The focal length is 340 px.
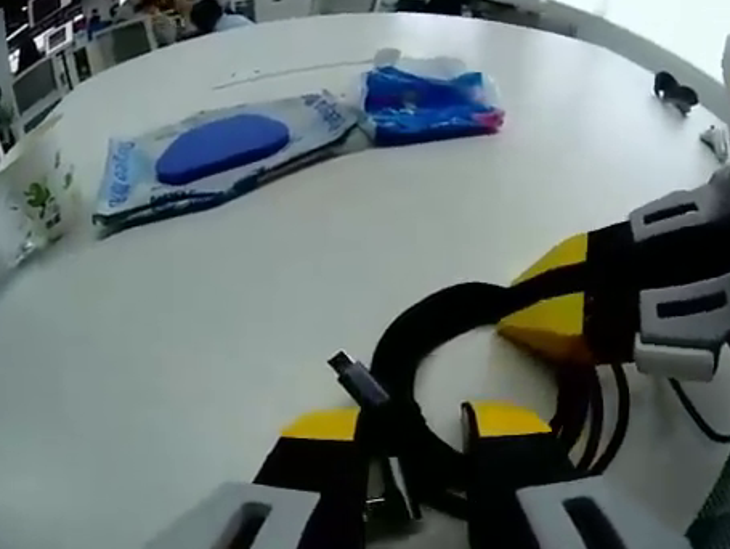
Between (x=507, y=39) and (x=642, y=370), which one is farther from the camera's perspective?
(x=507, y=39)

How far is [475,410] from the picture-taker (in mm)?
95

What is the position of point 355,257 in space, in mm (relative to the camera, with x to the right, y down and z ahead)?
(-5, -9, 181)

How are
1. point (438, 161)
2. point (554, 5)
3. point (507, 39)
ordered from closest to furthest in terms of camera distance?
point (438, 161) → point (507, 39) → point (554, 5)

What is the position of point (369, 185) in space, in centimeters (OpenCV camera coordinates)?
(0.3, -5.9, 22.2)

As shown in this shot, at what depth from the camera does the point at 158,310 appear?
6.20 inches

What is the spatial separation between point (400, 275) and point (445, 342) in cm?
4.3

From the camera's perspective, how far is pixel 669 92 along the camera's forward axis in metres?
0.549

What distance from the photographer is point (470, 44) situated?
55.9 centimetres

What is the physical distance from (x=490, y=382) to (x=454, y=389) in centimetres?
1.6

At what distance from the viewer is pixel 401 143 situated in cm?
25.9

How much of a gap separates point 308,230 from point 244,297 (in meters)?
0.056

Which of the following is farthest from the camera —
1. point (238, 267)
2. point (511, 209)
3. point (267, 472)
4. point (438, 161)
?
point (438, 161)

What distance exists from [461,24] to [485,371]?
3.242 feet

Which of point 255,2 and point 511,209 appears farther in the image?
point 255,2

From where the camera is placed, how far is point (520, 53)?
55.4 cm

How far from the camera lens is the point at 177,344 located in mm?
146

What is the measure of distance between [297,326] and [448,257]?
0.088 meters

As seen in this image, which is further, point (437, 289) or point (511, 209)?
point (511, 209)

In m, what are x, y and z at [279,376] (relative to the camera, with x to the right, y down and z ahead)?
(-0.037, 0.043, 0.138)

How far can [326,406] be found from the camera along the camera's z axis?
0.428 feet

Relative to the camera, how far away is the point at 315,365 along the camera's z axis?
0.142 metres

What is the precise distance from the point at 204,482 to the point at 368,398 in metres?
0.078
